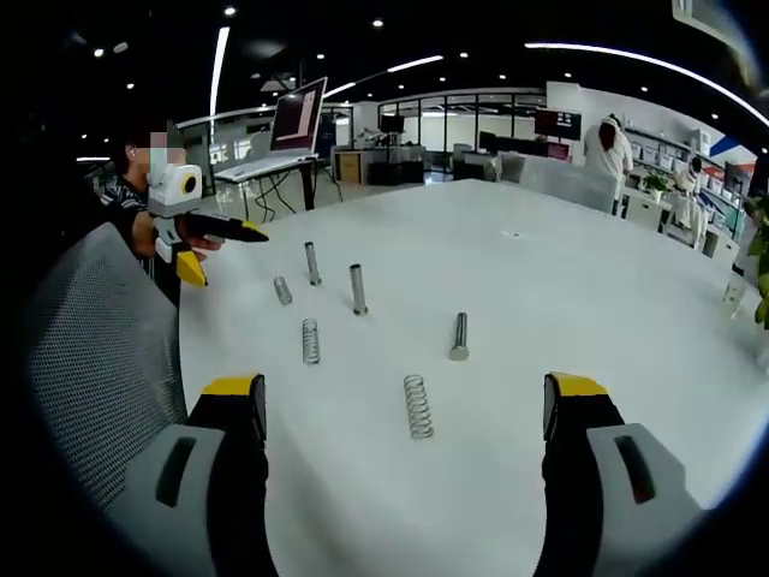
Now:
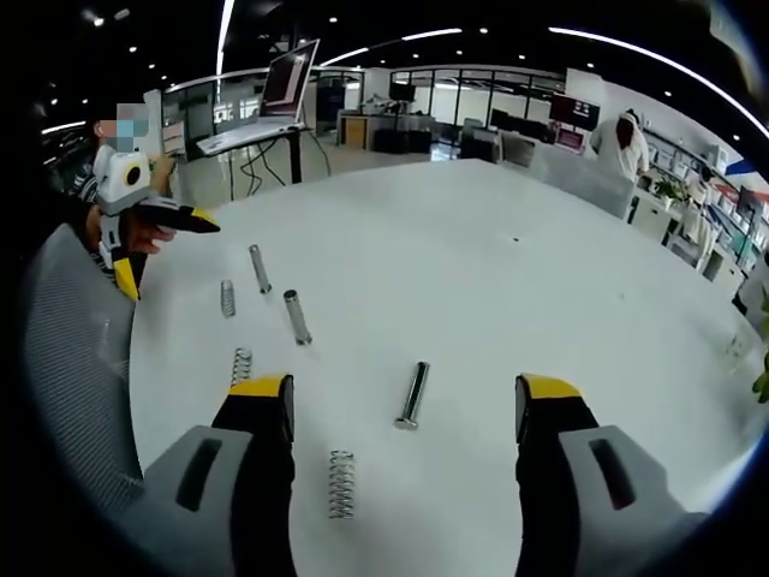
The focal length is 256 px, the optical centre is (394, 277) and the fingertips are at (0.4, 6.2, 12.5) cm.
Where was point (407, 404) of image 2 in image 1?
[456, 339]
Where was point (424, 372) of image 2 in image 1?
[464, 319]
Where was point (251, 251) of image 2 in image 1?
[306, 248]
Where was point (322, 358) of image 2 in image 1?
[378, 322]
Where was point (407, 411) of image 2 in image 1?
[458, 341]
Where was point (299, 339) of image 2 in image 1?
[357, 310]
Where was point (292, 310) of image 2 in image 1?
[355, 281]
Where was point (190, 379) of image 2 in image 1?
[258, 352]
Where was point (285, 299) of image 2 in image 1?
[350, 271]
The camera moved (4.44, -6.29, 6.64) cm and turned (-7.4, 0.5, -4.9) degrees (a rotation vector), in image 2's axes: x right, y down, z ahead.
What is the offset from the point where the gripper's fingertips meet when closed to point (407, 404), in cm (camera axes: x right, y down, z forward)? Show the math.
Match in image 1: (456, 339)
Lens distortion: too large to triangulate
Depth ≈ 17.8 cm
Right of the camera ≈ 1.0 cm
Down from the camera ≈ 9.7 cm
Offset = (right, down, depth) - fingertips = (1.0, 9.7, 17.8) - (0.4, 6.2, 12.5) = (0.6, 3.5, 5.3) cm
Would the fingertips close on that exact spot? no
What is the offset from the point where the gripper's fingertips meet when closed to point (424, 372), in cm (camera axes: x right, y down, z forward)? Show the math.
Match in image 1: (464, 319)
Lens distortion: small
Corrected for the turn = (464, 319) rotated by (7.4, -0.5, 4.9) degrees = (458, 291)
Shift in y = 291 - 372 = -81 px
Pixels from centre = 291 - 277 = 14 px
Depth = (focal length × move down - pixels from centre × move ahead) / shift = (256 × (-6.29) - 14 × 6.64) / (-81) = (-1610.24 - 92.96) / (-81) = -1703.2 / (-81) = 21.0 cm
Right of the camera ≈ 2.6 cm
Down from the camera ≈ 8.2 cm
Offset = (right, down, depth) - fingertips = (2.6, 8.2, 21.0) - (0.4, 6.2, 12.5) = (2.2, 2.0, 8.5) cm
Would the fingertips close on that exact spot? no
